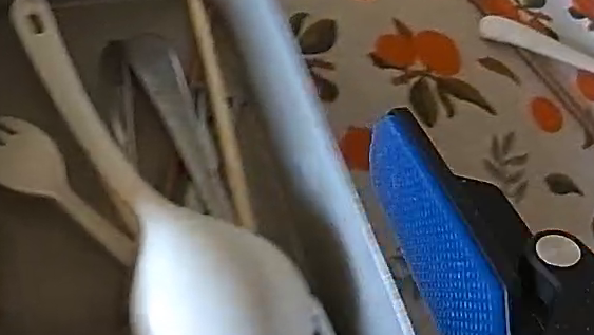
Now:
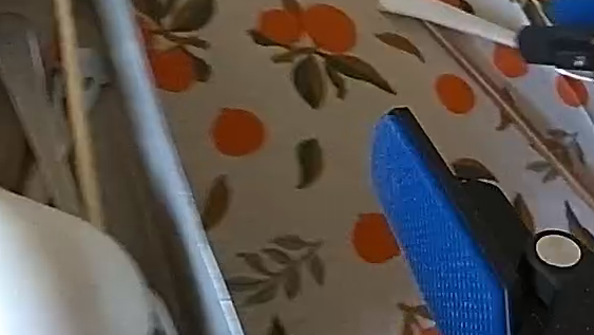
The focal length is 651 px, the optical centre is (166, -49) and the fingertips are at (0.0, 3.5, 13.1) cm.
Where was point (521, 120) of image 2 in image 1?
out of view
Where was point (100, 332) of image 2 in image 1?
out of view
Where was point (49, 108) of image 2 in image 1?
[197, 125]
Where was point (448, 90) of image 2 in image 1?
[541, 111]
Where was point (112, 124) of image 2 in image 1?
[253, 140]
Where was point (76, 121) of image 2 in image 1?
[225, 137]
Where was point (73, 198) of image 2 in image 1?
[228, 210]
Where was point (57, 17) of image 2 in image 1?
[197, 38]
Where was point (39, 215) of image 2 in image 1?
[209, 227]
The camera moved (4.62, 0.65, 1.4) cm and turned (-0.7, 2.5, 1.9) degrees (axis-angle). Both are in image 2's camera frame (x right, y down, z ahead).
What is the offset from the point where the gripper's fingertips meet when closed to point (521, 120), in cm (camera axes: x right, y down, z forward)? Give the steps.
In image 1: out of view, so can't triangulate
Depth by eye ≈ 25.4 cm
Right of the camera ≈ 16.0 cm
Down from the camera ≈ 7.6 cm
From the fingertips = (right, down, depth) - fingertips = (16.0, 7.6, 25.4) - (0.0, 3.5, 13.1) = (16.0, 4.1, 12.3) cm
Between the fingers? no
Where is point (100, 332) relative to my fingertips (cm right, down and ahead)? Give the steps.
In image 1: out of view, so can't triangulate
Depth by eye ≈ 15.1 cm
Right of the camera ≈ -1.7 cm
Down from the camera ≈ 10.1 cm
From the fingertips = (right, down, depth) - fingertips = (-1.7, 10.1, 15.1) - (0.0, 3.5, 13.1) = (-1.7, 6.6, 2.0) cm
Between the fingers? no
